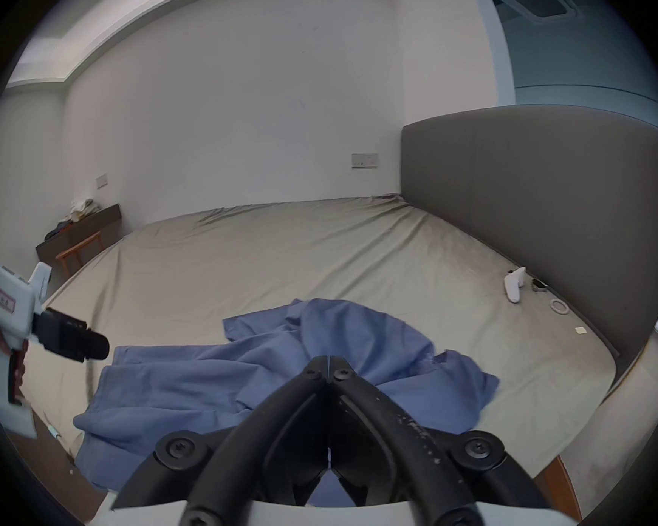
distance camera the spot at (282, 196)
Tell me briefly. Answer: About 1.358 m.
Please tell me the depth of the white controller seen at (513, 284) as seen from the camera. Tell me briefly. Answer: About 0.389 m.
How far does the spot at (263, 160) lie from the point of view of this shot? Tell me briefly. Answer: Approximately 1.241 m.
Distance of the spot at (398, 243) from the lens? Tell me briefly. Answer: Its depth is about 0.672 m.
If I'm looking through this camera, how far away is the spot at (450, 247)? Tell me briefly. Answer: Maybe 0.637 m.
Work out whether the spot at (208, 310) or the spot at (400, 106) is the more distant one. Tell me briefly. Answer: It would be the spot at (400, 106).
